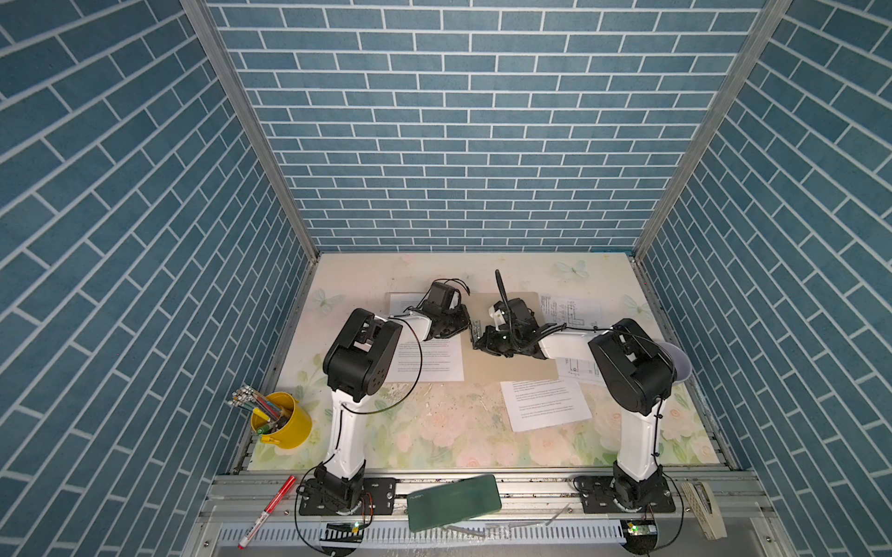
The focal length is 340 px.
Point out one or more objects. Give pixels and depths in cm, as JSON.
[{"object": "yellow pencil cup", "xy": [279, 421], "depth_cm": 73.2}, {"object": "green phone", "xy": [470, 497], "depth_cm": 73.6}, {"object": "coloured pencils bundle", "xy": [266, 415], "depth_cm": 75.6}]
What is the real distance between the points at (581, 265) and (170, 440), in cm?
119.2
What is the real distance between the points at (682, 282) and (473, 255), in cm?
67.2
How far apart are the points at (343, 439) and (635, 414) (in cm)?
49.9
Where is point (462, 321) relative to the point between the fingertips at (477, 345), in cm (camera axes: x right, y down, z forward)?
-4.3, -7.5, -4.5
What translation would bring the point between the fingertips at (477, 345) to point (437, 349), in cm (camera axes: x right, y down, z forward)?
-11.4, 1.1, -0.6
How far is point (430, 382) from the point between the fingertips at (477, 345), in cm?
16.8
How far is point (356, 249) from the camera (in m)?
1.29
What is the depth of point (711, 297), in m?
0.91
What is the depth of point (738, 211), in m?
0.83
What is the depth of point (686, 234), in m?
1.02
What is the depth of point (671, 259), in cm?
110.5
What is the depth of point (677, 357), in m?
0.91
